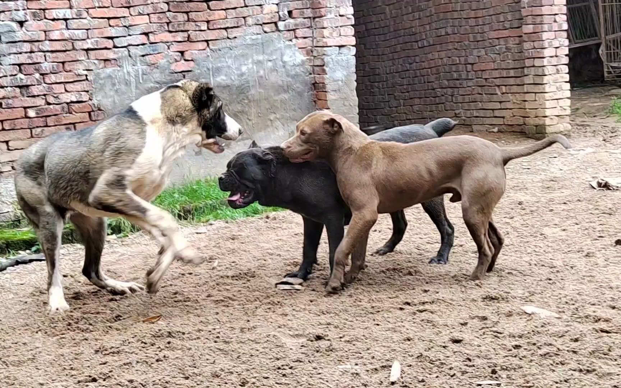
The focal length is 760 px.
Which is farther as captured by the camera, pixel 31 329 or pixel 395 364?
pixel 31 329

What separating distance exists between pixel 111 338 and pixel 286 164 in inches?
70.3

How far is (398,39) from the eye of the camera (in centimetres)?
1359

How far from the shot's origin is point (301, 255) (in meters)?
6.46

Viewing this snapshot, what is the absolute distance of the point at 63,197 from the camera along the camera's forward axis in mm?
5203

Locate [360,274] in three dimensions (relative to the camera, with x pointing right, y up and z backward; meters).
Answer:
(0.38, -0.61, -5.69)

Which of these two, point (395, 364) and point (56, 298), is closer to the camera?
point (395, 364)

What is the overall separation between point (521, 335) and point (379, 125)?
34.5ft

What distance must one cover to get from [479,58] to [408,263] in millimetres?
6776

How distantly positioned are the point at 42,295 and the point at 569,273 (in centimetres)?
395

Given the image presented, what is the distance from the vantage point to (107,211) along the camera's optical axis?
498 centimetres

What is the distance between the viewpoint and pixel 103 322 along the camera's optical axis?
5.00m

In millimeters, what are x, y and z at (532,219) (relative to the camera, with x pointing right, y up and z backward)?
(2058, -235, -7012)

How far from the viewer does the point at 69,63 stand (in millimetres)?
8266

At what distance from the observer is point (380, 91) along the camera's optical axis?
563 inches

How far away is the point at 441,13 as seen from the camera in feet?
40.9

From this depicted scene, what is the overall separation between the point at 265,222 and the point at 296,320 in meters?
3.44

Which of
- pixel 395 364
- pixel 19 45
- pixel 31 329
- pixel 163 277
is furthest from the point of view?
pixel 19 45

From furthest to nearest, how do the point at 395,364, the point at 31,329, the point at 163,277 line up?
1. the point at 163,277
2. the point at 31,329
3. the point at 395,364

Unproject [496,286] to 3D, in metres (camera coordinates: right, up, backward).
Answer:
(1.24, -0.62, -5.05)

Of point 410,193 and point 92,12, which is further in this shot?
point 92,12

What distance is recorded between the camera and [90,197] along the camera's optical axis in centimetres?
501

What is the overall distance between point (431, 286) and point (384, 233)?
198 centimetres
